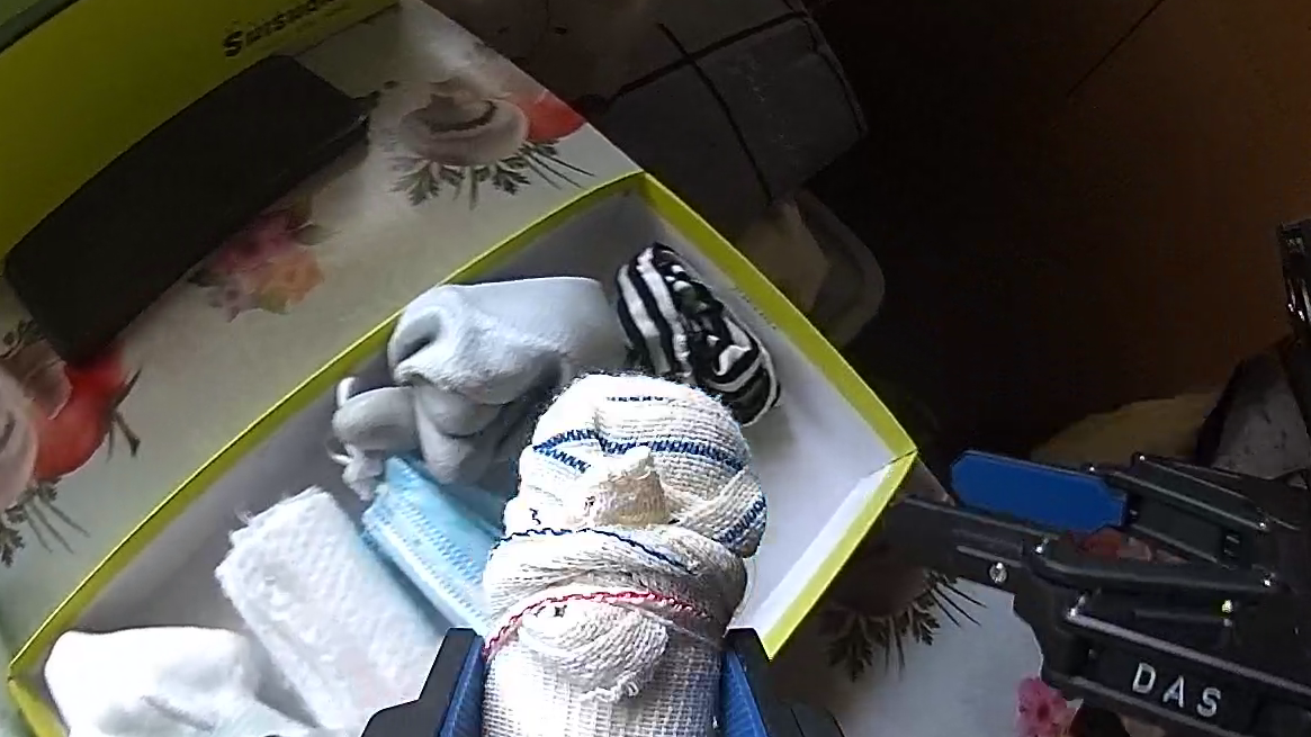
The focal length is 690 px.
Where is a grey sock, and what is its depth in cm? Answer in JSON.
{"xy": [487, 370], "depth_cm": 17.9}
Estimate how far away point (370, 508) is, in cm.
19.5
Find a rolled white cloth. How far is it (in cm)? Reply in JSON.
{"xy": [617, 596], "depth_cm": 10.3}
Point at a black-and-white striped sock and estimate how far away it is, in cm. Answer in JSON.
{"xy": [696, 331], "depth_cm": 23.2}
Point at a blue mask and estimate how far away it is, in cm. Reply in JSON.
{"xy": [425, 533], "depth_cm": 18.5}
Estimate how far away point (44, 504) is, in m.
0.19
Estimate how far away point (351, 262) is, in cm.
24.7
